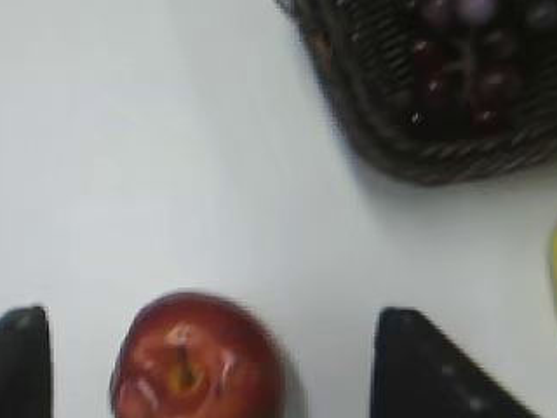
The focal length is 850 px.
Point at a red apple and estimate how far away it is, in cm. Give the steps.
Position in the image: (197, 385)
Edge pixels: (112, 381), (282, 381)
Span in pixels = 282 - 112 = 170 px
Actual span ≈ 6.9 cm
Distance = focal length × actual span / span in pixels = 850 × 6.9 / 170 = 34.5 cm
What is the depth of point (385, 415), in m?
0.111
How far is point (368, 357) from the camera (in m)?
0.390
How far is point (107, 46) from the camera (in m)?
0.444
